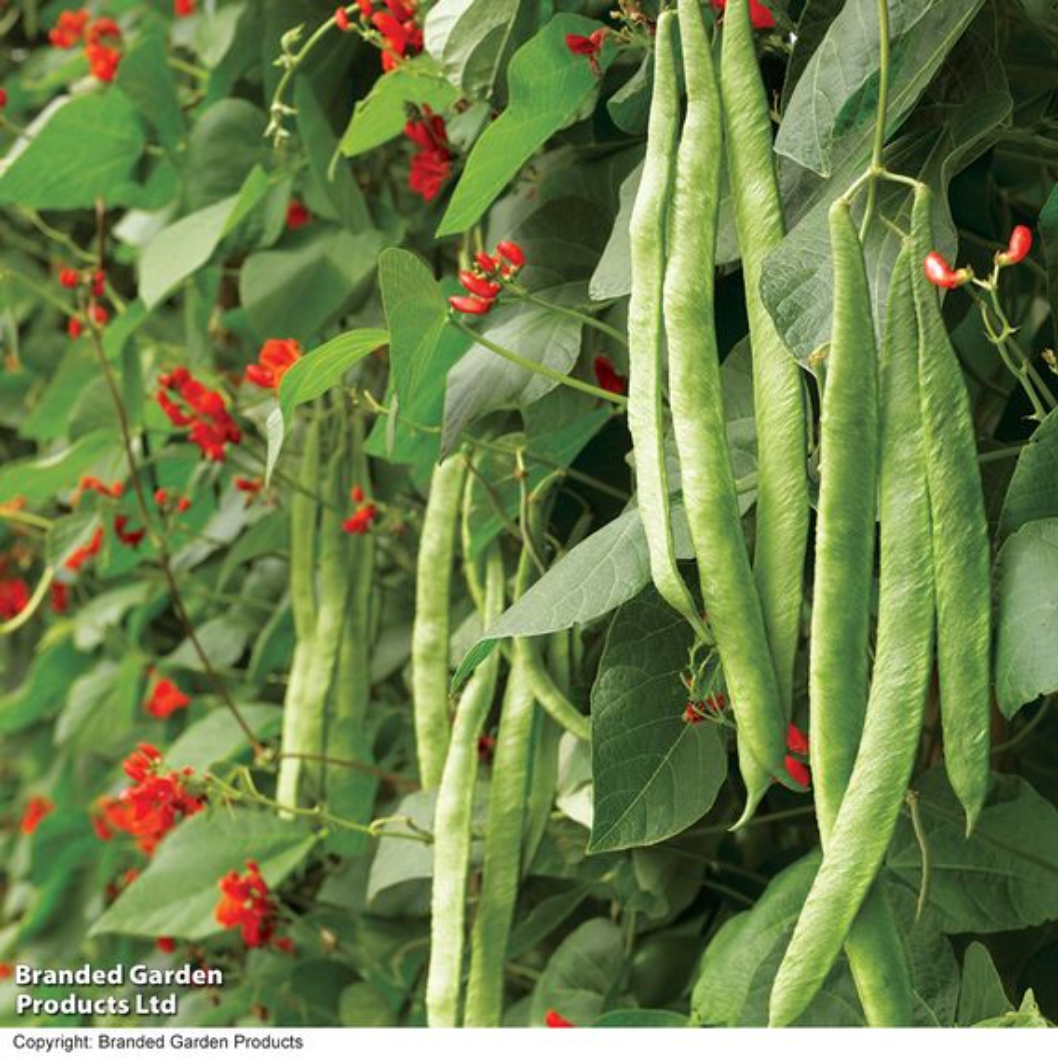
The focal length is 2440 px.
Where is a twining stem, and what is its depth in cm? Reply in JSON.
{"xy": [539, 367], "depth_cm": 94.5}
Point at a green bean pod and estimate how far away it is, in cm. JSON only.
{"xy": [883, 716], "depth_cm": 74.6}
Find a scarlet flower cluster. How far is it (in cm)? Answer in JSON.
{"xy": [148, 801], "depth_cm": 108.8}
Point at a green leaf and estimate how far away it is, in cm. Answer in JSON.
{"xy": [649, 732], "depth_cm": 88.4}
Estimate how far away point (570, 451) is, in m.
1.037
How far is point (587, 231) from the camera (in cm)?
101.9
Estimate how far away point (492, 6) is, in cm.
96.3
